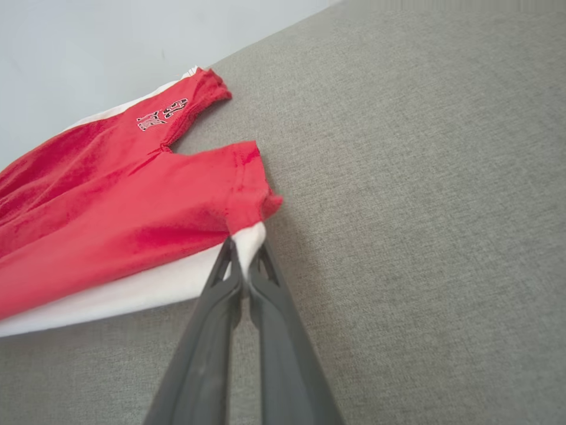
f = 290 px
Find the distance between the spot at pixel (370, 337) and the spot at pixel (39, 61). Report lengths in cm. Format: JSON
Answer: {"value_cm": 74.1}
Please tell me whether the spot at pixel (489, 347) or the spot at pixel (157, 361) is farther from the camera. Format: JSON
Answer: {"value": "spot at pixel (157, 361)"}
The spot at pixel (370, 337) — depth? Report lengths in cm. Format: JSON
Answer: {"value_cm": 13.3}
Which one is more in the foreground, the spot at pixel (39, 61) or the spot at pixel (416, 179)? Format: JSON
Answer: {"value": "spot at pixel (416, 179)"}
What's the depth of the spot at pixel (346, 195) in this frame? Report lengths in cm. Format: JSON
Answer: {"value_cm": 17.6}
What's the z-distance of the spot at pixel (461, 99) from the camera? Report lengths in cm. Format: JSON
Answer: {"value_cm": 19.0}
